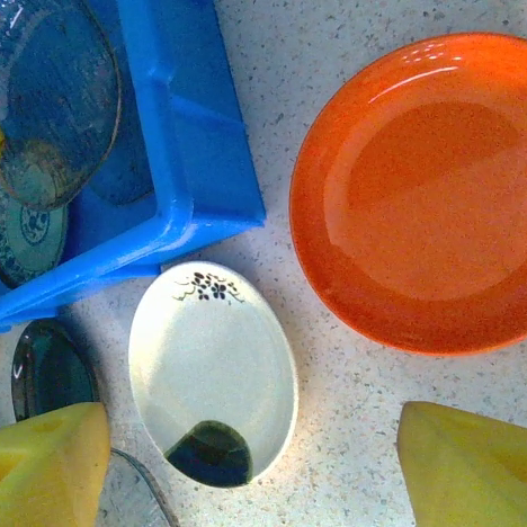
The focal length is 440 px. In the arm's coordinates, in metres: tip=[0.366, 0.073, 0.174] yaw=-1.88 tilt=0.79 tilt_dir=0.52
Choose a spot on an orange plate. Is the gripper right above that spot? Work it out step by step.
Orange plate: pixel (448, 195)
Where the gripper would land: (433, 342)
Error right in the picture ~ 0.007 m
Error up in the picture ~ 0.071 m
Picture right, in the arm's axes = (cos(yaw), sin(yaw)) = (cos(-1.88), sin(-1.88)) = (-0.304, -0.953)
Picture up, in the arm's axes = (-sin(yaw), cos(yaw)) = (0.953, -0.304)
Move = error right * picture right + error up * picture up = 0.007 * (-0.304, -0.953) + 0.071 * (0.953, -0.304) = (0.066, -0.028) m
Target = tip + move = (0.366, 0.073) + (0.066, -0.028) = (0.432, 0.045) m
Distance to move = sqrt(0.066**2 + (-0.028)**2) = 0.072 m
Lined up (within 0.02 m)? 0.072 >= 0.02, so no
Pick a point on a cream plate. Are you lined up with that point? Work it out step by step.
Cream plate: pixel (213, 372)
Where the gripper would land: (433, 342)
Error right in the picture ~ -0.154 m
Error up in the picture ~ -0.035 m
Picture right, in the arm's axes = (cos(yaw), sin(yaw)) = (cos(-1.88), sin(-1.88)) = (-0.304, -0.953)
Picture up, in the arm's axes = (-sin(yaw), cos(yaw)) = (0.953, -0.304)
Move = error right * picture right + error up * picture up = -0.154 * (-0.304, -0.953) + (-0.035) * (0.953, -0.304) = (0.013, 0.157) m
Target = tip + move = (0.366, 0.073) + (0.013, 0.157) = (0.379, 0.230) m
Distance to move = sqrt(0.013**2 + 0.157**2) = 0.158 m
Lined up (within 0.02 m)? 0.158 >= 0.02, so no
